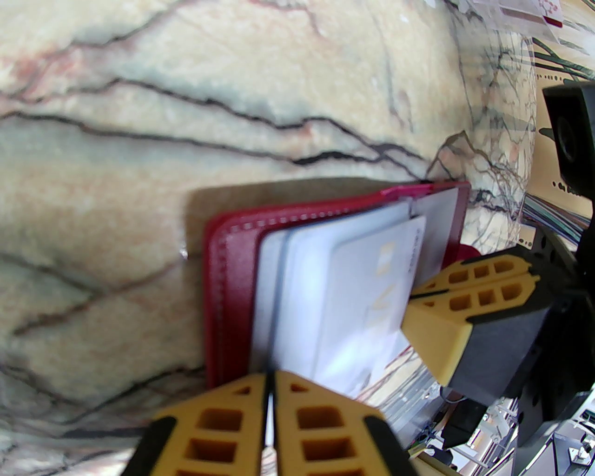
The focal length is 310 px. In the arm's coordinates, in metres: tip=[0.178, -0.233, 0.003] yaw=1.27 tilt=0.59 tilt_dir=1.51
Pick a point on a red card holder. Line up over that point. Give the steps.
Red card holder: pixel (234, 235)
Where the gripper would land: (252, 371)
Error right in the picture ~ -0.008 m
Error up in the picture ~ 0.050 m
Picture right, in the arm's axes = (cos(yaw), sin(yaw)) = (cos(1.27), sin(1.27)) = (0.296, 0.955)
Picture up, in the arm's axes = (-sin(yaw), cos(yaw)) = (-0.955, 0.296)
Move = error right * picture right + error up * picture up = -0.008 * (0.296, 0.955) + 0.050 * (-0.955, 0.296) = (-0.050, 0.007) m
Target = tip + move = (0.178, -0.233) + (-0.050, 0.007) = (0.128, -0.226) m
Distance to move = sqrt((-0.050)**2 + 0.007**2) = 0.050 m
Lined up before moving (within 0.02 m)? 0.050 >= 0.02, so no
